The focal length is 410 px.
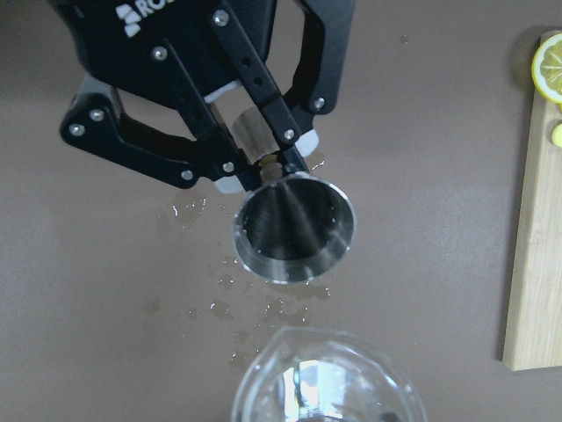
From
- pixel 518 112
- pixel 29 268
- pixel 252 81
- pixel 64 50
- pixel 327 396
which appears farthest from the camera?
pixel 327 396

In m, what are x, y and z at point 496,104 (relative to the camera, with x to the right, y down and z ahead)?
(0.197, -0.097, 0.372)

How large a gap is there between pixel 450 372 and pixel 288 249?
1.145 feet

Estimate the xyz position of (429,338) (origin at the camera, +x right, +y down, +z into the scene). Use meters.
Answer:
(0.151, 0.132, 0.416)

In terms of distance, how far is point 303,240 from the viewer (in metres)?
0.169

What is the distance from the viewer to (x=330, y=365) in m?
0.404

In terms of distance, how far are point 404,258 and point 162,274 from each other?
0.226 metres

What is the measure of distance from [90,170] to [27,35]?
10.9 centimetres

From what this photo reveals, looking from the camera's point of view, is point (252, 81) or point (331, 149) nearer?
point (252, 81)

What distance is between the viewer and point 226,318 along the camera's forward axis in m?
0.378

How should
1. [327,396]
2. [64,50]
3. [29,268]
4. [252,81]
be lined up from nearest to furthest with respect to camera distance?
[252,81], [64,50], [29,268], [327,396]

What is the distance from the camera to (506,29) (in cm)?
35.9

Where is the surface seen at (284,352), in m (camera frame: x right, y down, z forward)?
(0.003, 0.139, 0.394)

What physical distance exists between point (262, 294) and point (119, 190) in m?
0.155

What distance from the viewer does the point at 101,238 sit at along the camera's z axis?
0.345 meters

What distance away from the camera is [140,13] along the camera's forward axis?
0.141 meters

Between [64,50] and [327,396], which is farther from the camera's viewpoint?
[327,396]

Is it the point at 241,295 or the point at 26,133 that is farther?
the point at 241,295

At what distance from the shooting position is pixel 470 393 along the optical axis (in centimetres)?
43.8

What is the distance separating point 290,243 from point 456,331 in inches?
12.78

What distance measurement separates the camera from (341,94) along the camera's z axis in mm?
349

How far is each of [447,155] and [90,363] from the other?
0.378 m

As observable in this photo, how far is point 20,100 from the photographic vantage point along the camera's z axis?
31.4 centimetres
